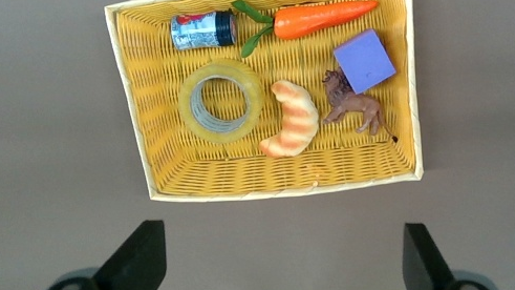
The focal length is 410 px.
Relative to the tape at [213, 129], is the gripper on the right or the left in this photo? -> right
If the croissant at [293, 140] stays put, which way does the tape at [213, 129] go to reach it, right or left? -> right
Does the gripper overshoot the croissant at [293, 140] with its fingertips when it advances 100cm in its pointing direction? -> yes
